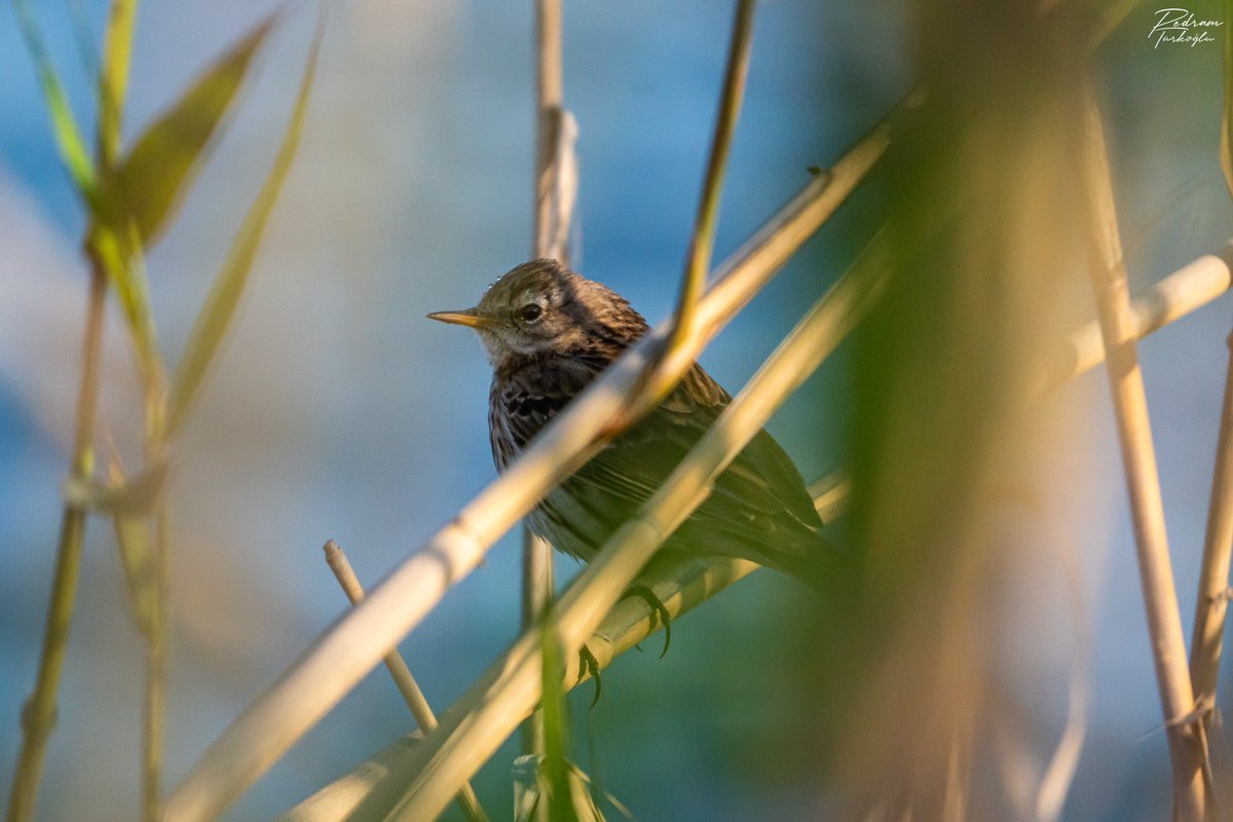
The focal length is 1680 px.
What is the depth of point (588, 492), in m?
0.436
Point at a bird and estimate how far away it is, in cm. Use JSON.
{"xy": [628, 470], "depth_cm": 42.9}
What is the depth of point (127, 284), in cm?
23.7
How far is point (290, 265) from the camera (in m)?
0.396
